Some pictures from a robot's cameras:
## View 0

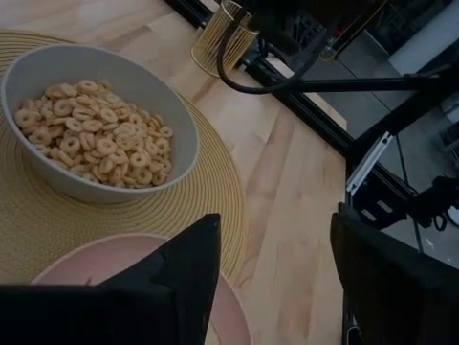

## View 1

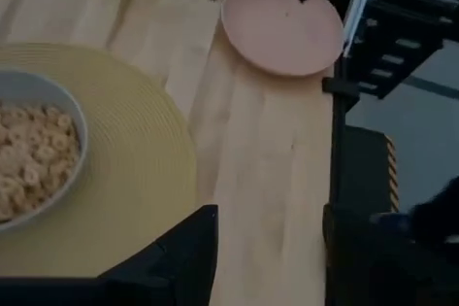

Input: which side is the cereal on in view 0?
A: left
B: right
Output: A: left
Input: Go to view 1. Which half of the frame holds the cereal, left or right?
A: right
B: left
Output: B: left
